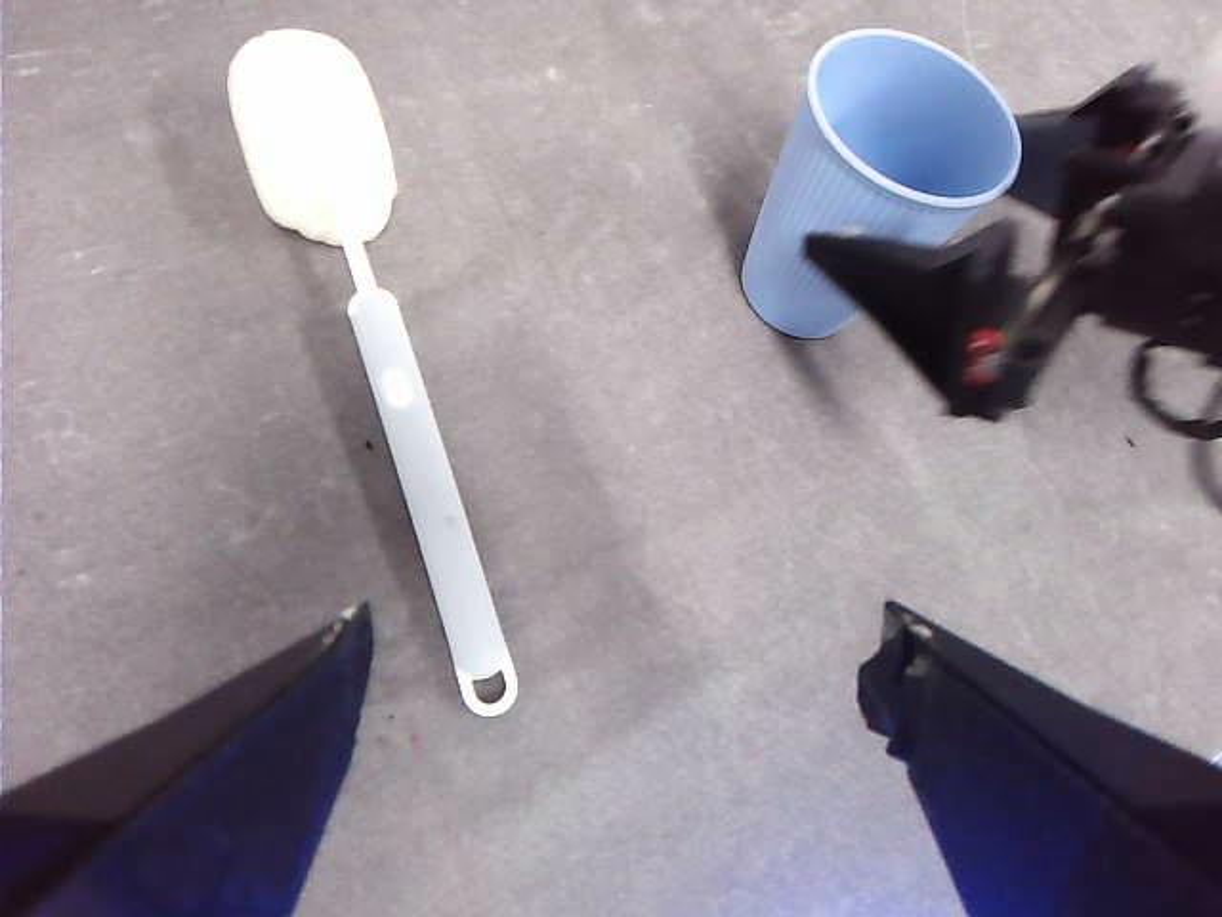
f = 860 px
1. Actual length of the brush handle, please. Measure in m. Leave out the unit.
0.165
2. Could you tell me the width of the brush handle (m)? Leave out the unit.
0.019
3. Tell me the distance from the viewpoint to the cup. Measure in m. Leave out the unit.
0.357
